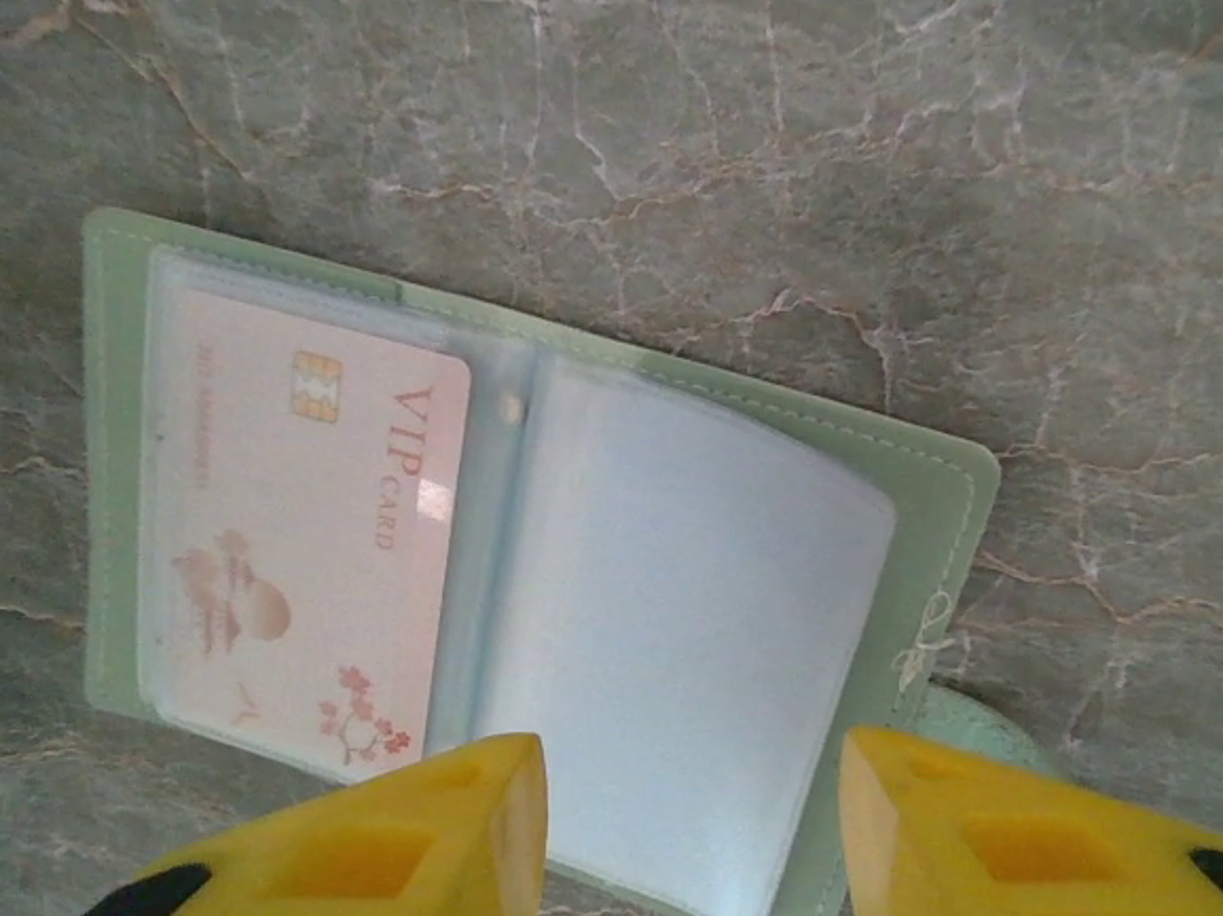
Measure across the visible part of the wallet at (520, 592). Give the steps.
Actual span ≈ 16.9 cm
Edge pixels: (90, 458), (914, 716)
Apparent span = √((914 - 90)² + (716 - 458)²) = 863 px
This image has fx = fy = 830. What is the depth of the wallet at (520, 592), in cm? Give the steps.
Depth = focal length × actual span / apparent span = 830 × 16.9 / 863 = 16.3 cm
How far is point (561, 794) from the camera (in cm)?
15.5
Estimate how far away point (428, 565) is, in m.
0.150
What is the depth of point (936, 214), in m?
0.121
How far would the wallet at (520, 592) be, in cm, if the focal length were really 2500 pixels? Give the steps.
Depth = focal length × actual span / apparent span = 2500 × 16.9 / 863 = 49.0 cm
